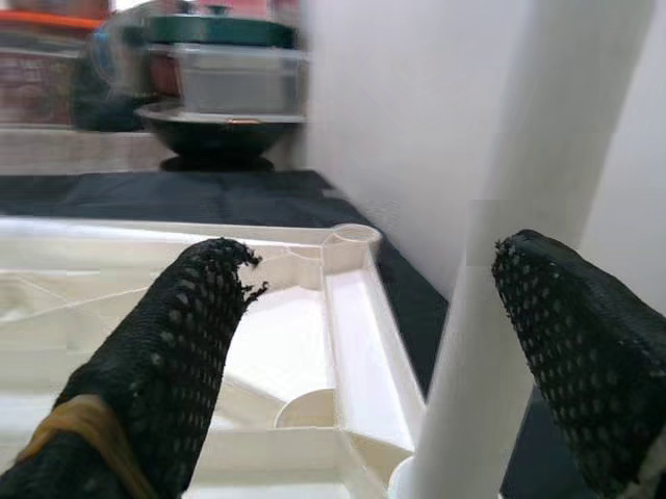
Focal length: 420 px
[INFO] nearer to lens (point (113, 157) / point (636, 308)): point (636, 308)
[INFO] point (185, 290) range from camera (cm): 7
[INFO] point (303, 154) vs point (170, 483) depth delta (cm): 89
